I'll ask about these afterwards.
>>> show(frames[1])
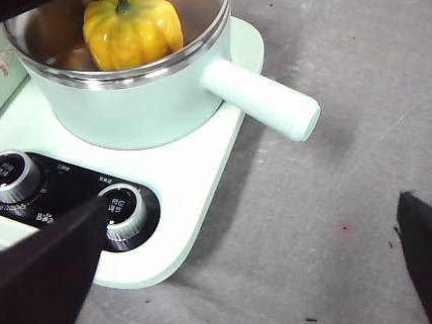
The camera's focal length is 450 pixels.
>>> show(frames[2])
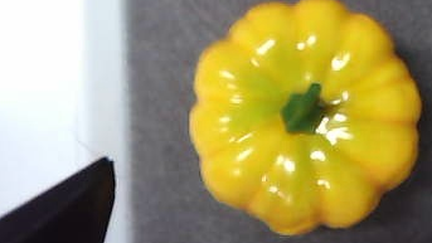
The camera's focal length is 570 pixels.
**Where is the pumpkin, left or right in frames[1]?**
Left.

